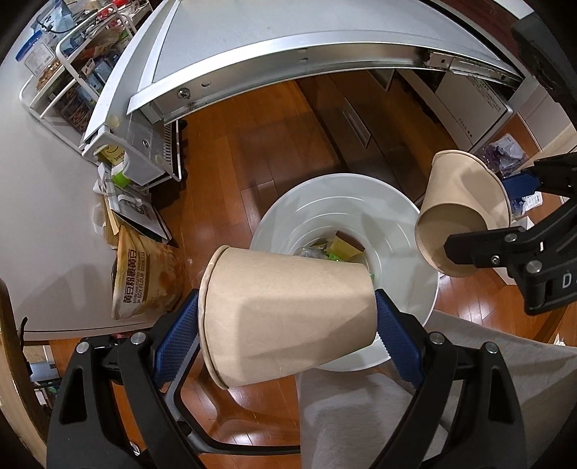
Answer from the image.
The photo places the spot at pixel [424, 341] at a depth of seven centimetres.
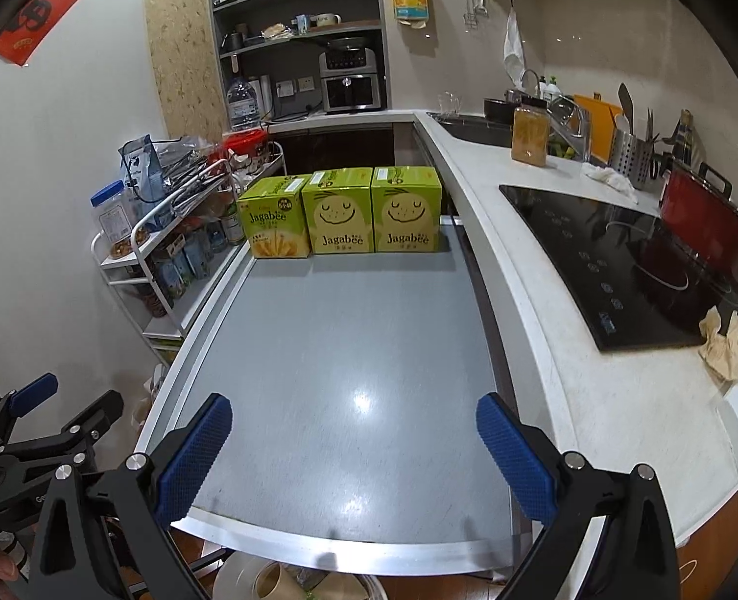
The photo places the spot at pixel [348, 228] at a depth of forty-six centimetres.
